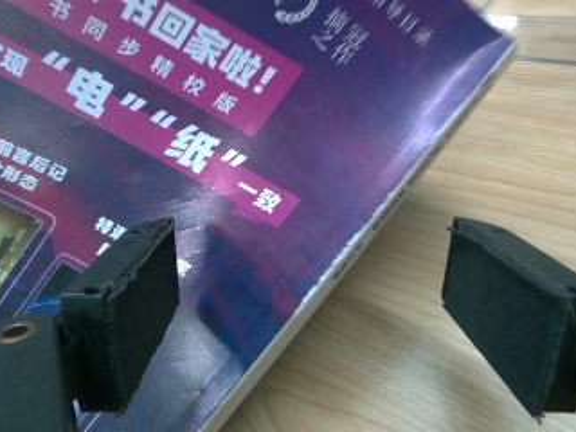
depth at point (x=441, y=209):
16.2 cm
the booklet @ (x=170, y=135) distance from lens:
12.8 cm
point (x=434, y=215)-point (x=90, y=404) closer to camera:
point (x=90, y=404)
